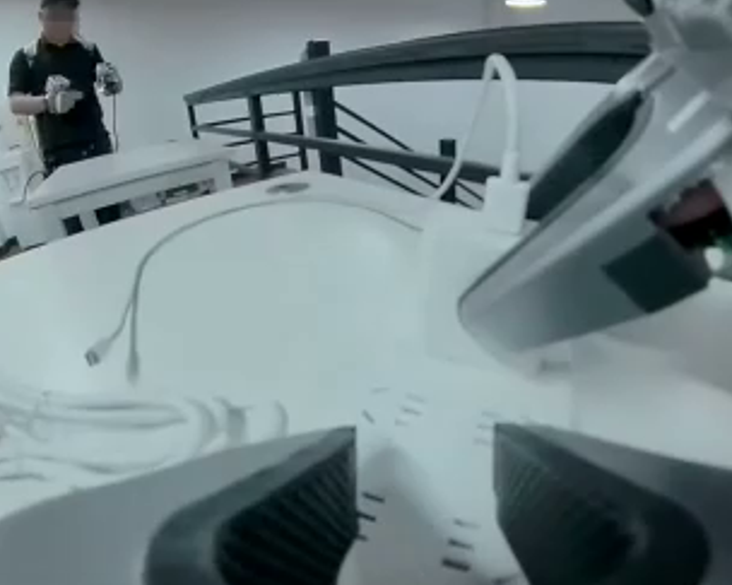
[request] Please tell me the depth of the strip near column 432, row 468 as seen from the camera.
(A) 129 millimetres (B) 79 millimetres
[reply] A
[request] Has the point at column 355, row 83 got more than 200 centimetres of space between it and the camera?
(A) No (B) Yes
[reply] A
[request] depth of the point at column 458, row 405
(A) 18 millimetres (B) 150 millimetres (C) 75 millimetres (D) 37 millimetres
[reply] B
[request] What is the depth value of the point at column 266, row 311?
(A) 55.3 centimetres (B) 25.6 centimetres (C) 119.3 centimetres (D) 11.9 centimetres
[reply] B
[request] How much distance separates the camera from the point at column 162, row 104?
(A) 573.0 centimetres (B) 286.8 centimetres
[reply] B
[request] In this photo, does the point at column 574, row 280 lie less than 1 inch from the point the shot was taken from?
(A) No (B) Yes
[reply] A
